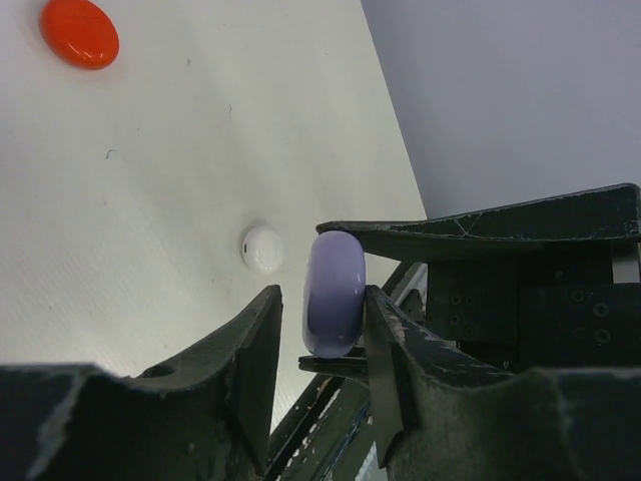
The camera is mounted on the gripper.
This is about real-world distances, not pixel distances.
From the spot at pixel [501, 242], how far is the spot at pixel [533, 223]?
0.6 in.
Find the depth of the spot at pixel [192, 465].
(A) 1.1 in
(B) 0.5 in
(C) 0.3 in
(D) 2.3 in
D
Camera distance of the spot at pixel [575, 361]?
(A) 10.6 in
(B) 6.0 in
B
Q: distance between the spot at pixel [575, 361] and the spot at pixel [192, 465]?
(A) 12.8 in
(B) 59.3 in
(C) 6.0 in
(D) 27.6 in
C
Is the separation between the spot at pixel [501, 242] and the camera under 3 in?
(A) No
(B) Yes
A
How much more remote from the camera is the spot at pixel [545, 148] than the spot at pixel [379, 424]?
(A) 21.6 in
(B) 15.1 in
A
